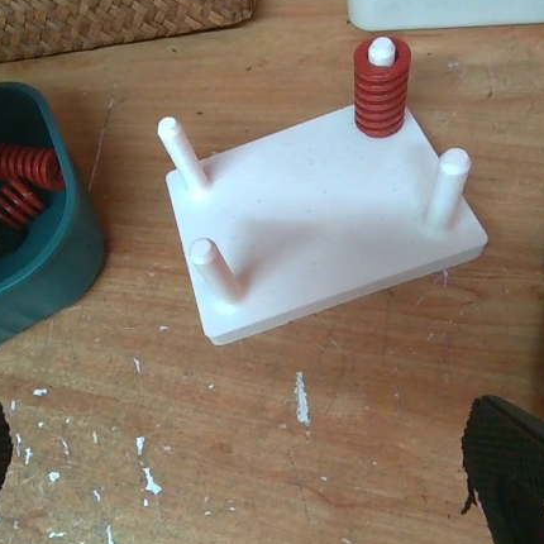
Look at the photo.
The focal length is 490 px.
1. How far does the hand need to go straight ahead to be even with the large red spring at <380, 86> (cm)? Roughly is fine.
About 21 cm
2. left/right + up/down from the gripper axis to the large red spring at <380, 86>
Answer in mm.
76 mm to the right and 33 mm up
